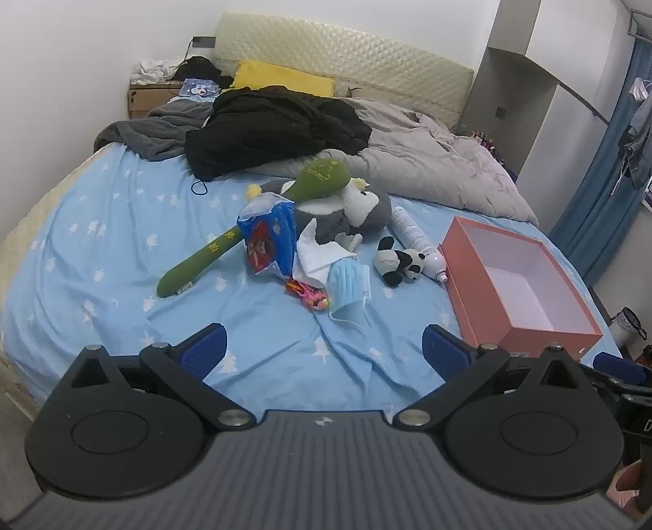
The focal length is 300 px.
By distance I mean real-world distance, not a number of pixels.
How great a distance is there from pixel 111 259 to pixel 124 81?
5.257 ft

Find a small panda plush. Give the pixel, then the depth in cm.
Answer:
(397, 263), 61.0 cm

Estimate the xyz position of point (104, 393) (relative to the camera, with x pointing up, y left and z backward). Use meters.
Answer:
(-0.035, 0.056, -0.056)

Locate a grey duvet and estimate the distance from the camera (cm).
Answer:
(428,163), 92.4 cm

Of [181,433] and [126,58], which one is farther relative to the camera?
[126,58]

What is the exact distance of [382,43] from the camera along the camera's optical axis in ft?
5.436

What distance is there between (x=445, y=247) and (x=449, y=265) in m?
0.056

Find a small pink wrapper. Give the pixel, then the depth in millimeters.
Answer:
[311, 296], 499 millimeters

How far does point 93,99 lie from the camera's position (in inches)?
43.77

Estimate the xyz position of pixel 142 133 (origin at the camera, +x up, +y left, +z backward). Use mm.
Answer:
(419, 630, -848)

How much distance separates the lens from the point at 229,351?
0.404m

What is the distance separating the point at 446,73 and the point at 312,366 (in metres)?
2.175

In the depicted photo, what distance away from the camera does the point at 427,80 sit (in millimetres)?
1805

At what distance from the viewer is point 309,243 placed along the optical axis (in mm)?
572

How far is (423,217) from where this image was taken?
0.845 m

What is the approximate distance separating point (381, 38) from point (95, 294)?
6.902 feet

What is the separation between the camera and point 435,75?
177.8 centimetres

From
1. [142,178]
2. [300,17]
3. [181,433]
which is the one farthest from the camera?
[300,17]

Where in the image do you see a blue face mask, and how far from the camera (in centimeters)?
[349,288], 48.3 centimeters

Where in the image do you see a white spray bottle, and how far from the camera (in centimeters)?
(416, 241), 67.1 centimeters

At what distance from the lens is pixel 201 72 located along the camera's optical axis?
157.3cm

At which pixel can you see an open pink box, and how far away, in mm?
(530, 338), 408 mm

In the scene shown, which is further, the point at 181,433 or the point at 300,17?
the point at 300,17
